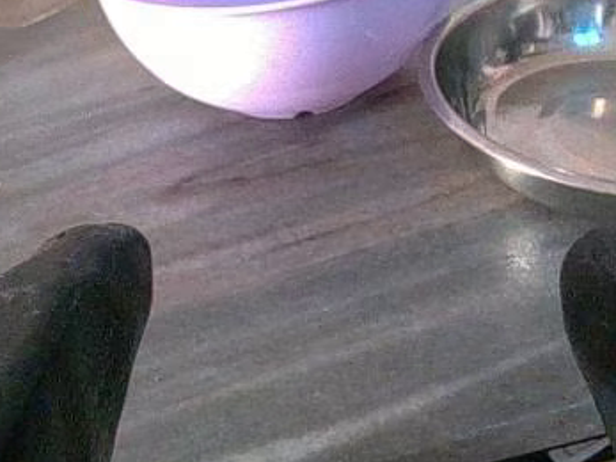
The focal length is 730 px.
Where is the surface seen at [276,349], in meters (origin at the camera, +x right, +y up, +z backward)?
(-0.009, -0.032, -0.195)

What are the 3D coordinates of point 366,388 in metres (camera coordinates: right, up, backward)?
(0.015, -0.040, -0.182)

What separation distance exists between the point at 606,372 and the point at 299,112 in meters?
0.185

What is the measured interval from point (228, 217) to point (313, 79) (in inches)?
2.11

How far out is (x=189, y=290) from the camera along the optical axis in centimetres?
21.5

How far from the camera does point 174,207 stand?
246mm

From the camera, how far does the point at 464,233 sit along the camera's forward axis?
0.219 meters

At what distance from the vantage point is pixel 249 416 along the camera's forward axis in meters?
0.180

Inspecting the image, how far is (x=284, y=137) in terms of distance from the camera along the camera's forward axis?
26.8cm

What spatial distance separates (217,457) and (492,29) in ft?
0.591

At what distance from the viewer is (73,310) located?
75 millimetres

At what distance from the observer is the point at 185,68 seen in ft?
0.777

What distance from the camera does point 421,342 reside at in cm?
19.1

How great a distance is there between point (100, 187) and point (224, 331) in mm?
89

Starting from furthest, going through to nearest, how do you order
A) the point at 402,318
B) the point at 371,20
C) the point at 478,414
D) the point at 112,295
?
the point at 371,20
the point at 402,318
the point at 478,414
the point at 112,295

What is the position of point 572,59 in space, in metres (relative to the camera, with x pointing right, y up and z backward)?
(0.098, 0.063, -0.267)

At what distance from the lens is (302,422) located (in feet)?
0.582

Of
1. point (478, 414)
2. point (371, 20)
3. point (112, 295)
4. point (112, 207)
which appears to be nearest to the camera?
point (112, 295)

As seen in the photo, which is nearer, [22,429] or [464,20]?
[22,429]

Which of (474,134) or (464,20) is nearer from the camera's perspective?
(474,134)

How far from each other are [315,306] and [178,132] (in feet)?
0.361

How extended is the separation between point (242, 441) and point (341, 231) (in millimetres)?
77

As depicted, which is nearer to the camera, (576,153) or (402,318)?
(402,318)
